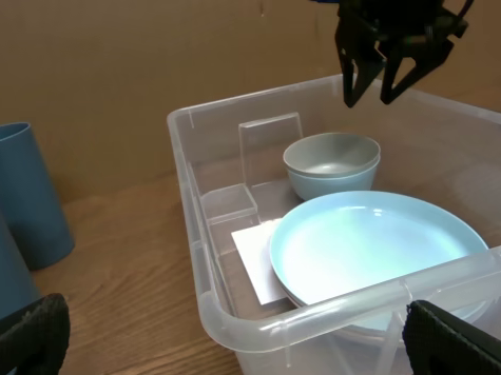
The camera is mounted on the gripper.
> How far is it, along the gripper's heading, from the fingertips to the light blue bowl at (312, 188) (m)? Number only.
0.280
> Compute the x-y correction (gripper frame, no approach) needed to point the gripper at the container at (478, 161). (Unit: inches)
right 8.6; down 1.6
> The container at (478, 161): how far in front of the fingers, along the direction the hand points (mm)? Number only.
219
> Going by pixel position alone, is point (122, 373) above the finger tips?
no
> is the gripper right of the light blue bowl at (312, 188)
no
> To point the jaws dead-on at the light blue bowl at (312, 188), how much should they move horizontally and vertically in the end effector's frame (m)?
right 0.083; down 0.097
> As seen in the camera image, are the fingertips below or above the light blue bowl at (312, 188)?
below
